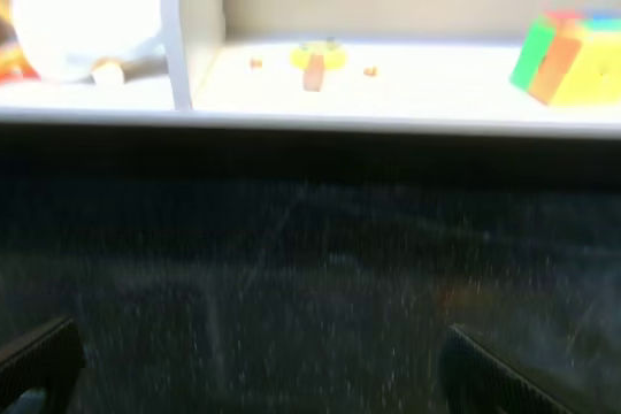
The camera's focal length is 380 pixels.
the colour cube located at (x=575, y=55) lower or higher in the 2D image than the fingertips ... Higher.
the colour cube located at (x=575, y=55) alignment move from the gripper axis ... 195 mm right; 48 mm up.
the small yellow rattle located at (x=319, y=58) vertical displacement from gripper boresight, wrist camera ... 36 mm up.
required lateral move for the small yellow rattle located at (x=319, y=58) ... Right.
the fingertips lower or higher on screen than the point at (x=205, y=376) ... Higher.
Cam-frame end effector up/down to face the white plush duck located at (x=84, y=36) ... Up.
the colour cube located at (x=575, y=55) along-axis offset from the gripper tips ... 185 mm.
